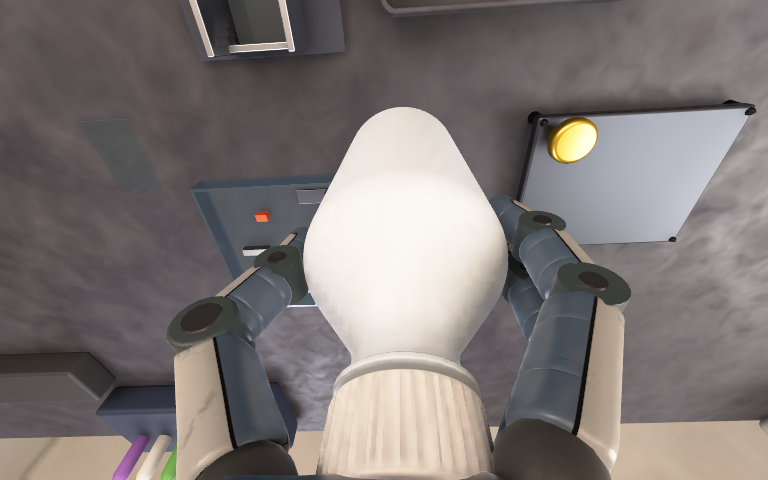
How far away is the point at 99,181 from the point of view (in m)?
0.302

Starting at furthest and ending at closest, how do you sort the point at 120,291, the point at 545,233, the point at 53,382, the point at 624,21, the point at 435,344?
the point at 53,382
the point at 120,291
the point at 624,21
the point at 545,233
the point at 435,344

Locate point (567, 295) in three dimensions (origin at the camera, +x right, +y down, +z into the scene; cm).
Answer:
(4.1, 1.2, 6.5)

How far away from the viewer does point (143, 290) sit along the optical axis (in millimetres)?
390

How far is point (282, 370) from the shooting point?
495 millimetres

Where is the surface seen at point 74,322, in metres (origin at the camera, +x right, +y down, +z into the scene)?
(-0.454, 0.121, 0.427)

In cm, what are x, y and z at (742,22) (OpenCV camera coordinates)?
(28.0, -17.0, 22.7)

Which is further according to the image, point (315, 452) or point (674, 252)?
point (315, 452)

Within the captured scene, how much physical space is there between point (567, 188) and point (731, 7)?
165mm

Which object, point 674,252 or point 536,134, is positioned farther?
point 674,252

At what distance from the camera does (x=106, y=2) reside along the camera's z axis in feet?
0.723

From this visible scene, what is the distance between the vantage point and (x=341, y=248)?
78 mm

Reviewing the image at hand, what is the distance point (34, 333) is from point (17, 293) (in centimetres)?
9.1

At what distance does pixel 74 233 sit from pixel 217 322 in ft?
1.357

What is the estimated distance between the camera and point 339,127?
0.271 meters

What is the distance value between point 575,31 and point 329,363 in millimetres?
510

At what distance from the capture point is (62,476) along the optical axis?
1723mm

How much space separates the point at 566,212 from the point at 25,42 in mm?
499

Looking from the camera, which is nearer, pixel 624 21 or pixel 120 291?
pixel 624 21

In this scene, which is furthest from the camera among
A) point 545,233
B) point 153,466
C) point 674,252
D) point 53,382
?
point 153,466

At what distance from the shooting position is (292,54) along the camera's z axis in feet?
0.768

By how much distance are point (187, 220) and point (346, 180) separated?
31.6 cm

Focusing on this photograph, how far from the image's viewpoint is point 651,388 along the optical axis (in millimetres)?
526
